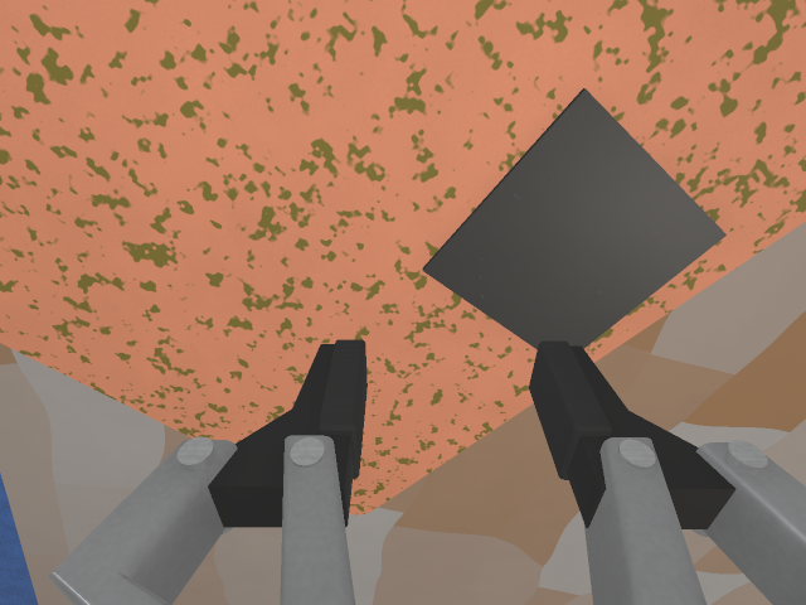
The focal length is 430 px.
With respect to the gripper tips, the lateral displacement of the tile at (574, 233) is 0.053m right.
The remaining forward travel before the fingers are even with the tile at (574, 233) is 0.079m.
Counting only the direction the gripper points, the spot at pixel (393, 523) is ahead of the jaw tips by 0.079m.
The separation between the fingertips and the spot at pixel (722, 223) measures 0.134m.
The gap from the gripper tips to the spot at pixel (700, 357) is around 0.161m.
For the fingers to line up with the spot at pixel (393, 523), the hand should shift 0.015m left.
